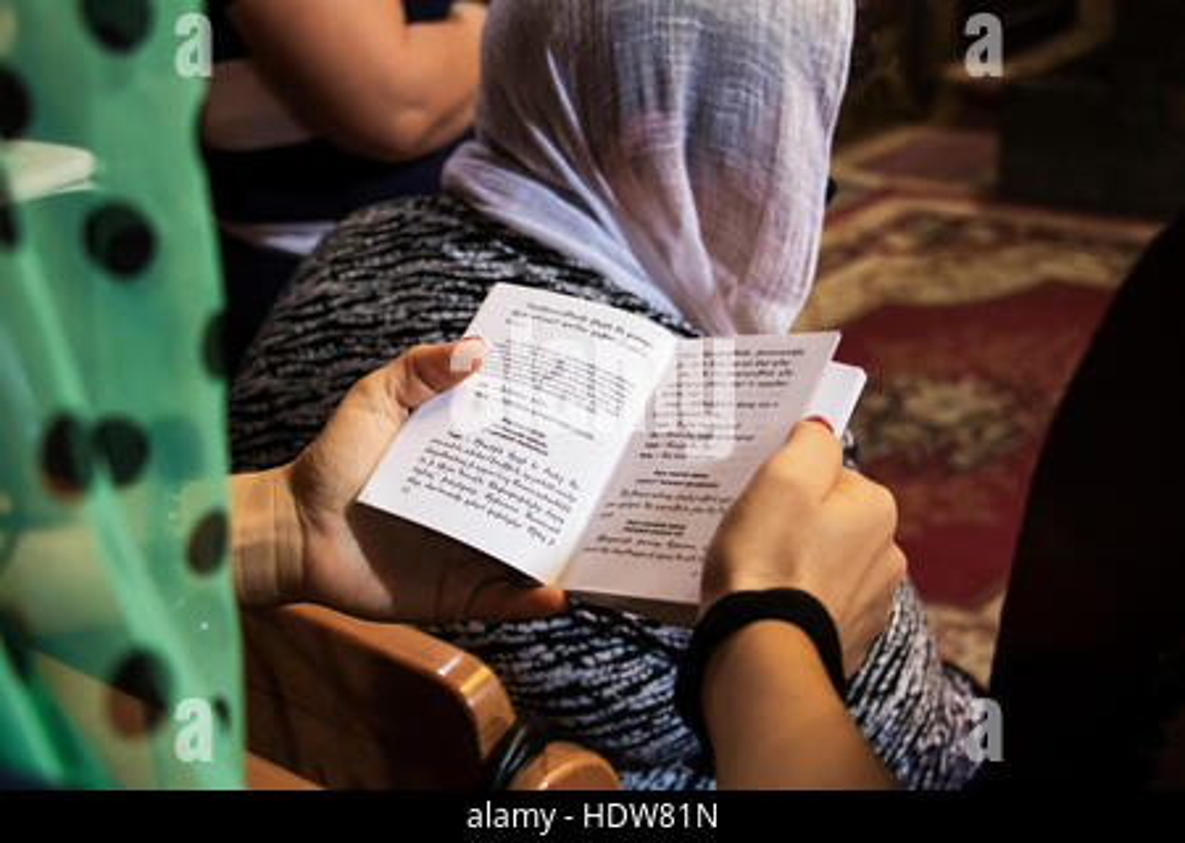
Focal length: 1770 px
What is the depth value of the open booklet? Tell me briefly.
The open booklet is at a depth of 70 cm.

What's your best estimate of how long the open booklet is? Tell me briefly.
The longest visible dimension of the open booklet is 20 cm.

